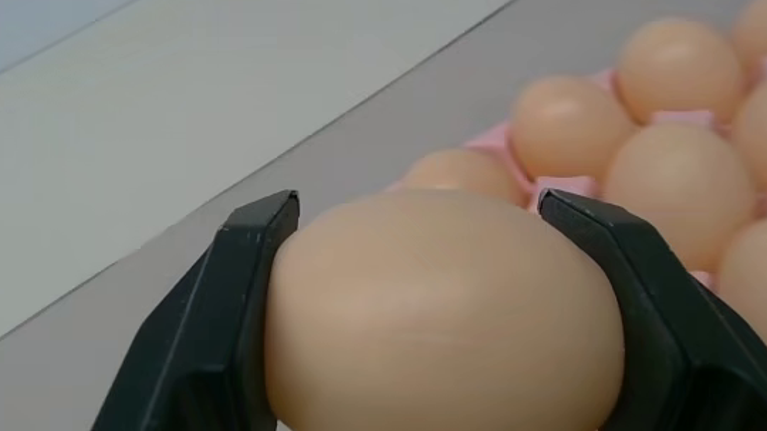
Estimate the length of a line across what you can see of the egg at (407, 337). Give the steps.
Physical size ≈ 4.4 cm
Edge pixels: (266, 337), (621, 337)
Apparent size = 621 - 266 = 355 px
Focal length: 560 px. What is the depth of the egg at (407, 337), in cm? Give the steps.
Depth = focal length · physical size / apparent size = 560 · 4.4 / 355 = 6.9 cm
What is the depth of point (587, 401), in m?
0.066
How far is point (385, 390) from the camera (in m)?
0.063
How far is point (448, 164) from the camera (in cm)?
18.0
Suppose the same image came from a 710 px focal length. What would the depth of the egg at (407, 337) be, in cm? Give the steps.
Depth = focal length · physical size / apparent size = 710 · 4.4 / 355 = 8.8 cm
